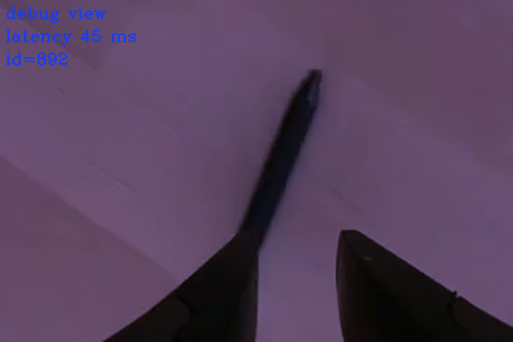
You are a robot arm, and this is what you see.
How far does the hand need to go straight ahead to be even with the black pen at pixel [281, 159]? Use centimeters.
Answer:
7.1cm
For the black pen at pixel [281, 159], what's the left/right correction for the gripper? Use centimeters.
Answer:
left by 0.1cm
